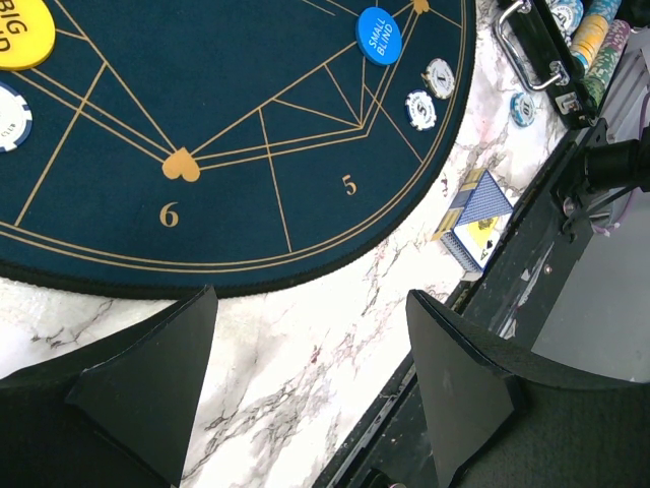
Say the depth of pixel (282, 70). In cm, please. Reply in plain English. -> The depth of pixel (282, 70) is 30.6 cm.
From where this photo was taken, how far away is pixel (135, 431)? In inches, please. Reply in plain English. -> Pixel (135, 431) appears at a camera distance of 3.4 in.
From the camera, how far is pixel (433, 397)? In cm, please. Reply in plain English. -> From where the picture was taken, pixel (433, 397) is about 11.7 cm away.
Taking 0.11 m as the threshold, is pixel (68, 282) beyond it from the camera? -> yes
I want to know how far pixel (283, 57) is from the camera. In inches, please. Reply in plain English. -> Seen from the camera, pixel (283, 57) lies at a depth of 12.1 in.
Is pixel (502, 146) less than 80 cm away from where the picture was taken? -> yes
